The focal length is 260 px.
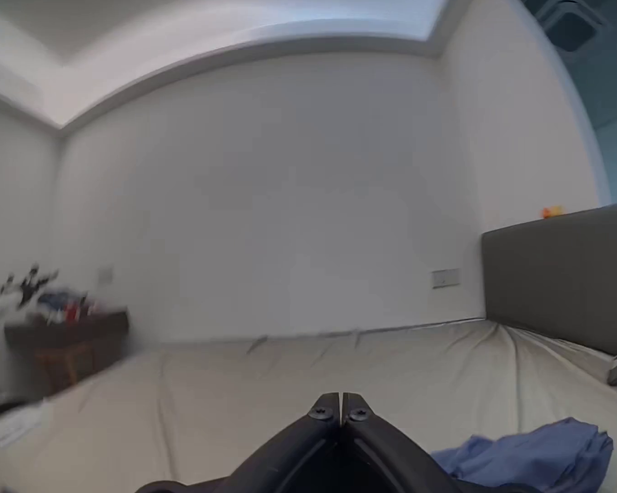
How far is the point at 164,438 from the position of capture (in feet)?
1.495

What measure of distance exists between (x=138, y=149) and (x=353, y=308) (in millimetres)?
1879

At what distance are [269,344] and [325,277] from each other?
0.463 meters

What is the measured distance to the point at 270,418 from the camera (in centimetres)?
55.8

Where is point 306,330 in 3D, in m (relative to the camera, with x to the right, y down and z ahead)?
(-0.015, 0.453, 1.350)

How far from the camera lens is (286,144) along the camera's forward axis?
1.463 metres

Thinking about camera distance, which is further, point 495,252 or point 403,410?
point 495,252

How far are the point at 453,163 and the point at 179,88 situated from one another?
1991 mm

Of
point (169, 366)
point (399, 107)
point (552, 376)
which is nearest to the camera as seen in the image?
point (552, 376)

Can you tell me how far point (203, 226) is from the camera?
1478 millimetres

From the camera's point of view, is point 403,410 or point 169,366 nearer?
point 403,410

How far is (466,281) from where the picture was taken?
4.135 ft

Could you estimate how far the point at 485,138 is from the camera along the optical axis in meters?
1.279

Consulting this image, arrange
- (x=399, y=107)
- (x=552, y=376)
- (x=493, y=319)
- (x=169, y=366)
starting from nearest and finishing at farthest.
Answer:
(x=552, y=376) → (x=169, y=366) → (x=493, y=319) → (x=399, y=107)

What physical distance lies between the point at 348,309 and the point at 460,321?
2.125ft

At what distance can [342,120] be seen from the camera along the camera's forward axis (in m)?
1.439

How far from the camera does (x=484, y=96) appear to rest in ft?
3.818

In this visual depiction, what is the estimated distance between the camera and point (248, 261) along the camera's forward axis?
1.423 m

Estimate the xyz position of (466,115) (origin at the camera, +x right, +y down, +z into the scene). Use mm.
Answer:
(982, -901, 1348)

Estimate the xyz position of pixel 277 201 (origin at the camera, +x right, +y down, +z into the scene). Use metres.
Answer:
(-0.174, -0.255, 1.434)

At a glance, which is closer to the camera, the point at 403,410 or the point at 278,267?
the point at 403,410

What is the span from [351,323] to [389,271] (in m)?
0.349

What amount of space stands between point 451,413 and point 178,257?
61.62 inches
